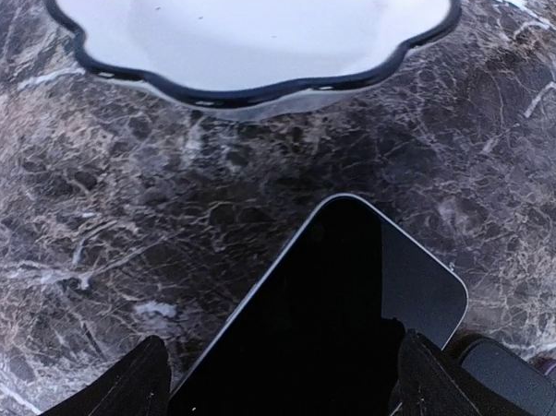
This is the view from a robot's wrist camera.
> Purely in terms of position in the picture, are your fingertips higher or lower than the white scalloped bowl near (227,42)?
lower
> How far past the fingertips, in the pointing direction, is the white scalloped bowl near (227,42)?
56 millimeters
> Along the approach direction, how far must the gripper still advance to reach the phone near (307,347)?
5 millimeters
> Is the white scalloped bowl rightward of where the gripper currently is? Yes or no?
no
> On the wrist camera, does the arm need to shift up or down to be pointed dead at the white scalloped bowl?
up
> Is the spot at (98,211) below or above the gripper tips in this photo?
above
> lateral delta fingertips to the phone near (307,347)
right: 8 millimeters
